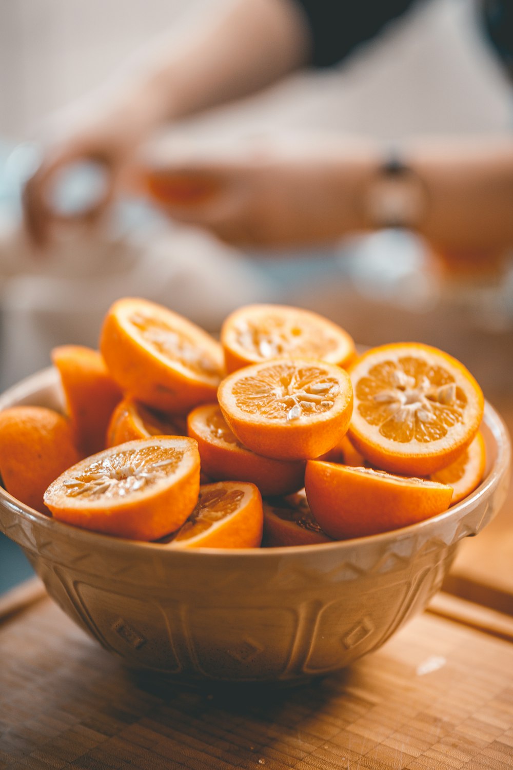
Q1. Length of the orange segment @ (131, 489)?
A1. 6.9 cm

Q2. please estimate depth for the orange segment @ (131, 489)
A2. 46.4 cm

